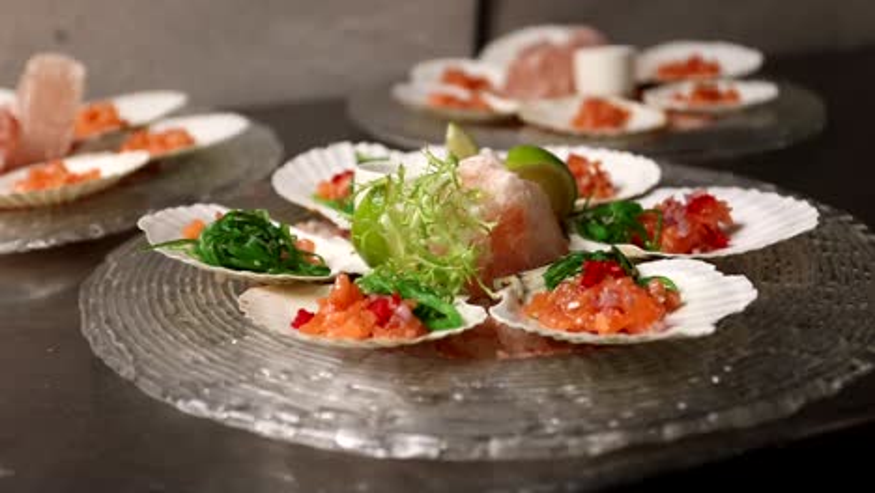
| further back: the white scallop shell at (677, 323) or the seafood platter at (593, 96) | the seafood platter |
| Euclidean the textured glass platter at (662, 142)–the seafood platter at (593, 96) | 0.3 ft |
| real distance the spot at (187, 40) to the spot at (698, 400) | 2.4 ft |
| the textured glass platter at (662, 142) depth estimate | 4.6 ft |
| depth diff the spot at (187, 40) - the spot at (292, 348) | 1.9 ft |
